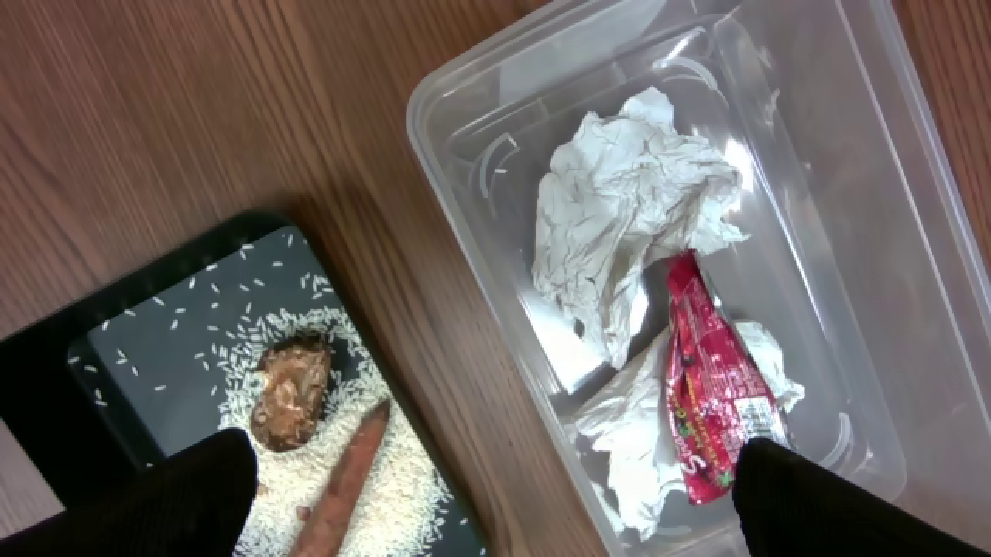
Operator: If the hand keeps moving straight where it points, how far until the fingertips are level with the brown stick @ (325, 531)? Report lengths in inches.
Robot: Looks like 4.9 inches.
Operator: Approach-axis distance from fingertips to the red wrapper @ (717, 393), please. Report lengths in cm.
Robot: It's 14.7 centimeters.
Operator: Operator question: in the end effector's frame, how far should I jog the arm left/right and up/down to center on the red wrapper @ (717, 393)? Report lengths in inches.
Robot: You'd move 4.7 inches right and 4.1 inches down.
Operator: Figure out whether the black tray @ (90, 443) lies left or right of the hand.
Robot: That's left.
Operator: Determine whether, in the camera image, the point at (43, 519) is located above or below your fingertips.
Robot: In the camera image, the point at (43, 519) is below the fingertips.
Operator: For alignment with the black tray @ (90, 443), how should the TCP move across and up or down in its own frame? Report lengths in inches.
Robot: The gripper should go 9.5 inches left and 5.7 inches down.
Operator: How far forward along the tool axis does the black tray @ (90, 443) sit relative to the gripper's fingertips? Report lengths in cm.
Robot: Around 15.1 centimeters to go.
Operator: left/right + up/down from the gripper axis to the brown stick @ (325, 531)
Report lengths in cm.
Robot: You'd move 9.8 centimeters left and 18.4 centimeters down.
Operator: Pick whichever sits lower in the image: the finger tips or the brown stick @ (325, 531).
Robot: In the image, the brown stick @ (325, 531) appears lower than the finger tips.
